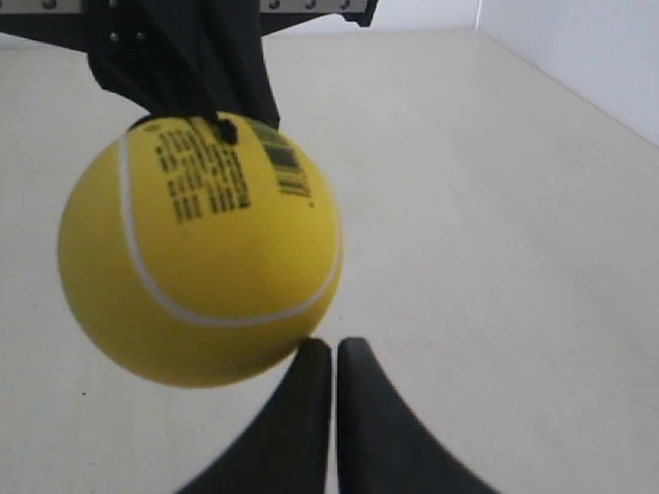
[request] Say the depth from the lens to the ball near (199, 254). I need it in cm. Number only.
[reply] 10.0
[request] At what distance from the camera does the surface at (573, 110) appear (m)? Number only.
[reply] 0.644
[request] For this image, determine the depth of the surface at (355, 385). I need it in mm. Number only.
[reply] 96
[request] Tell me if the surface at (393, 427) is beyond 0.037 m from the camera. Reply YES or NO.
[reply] YES
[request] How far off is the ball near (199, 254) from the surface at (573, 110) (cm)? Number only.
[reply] 63.7
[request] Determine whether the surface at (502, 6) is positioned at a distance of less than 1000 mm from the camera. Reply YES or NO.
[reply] YES
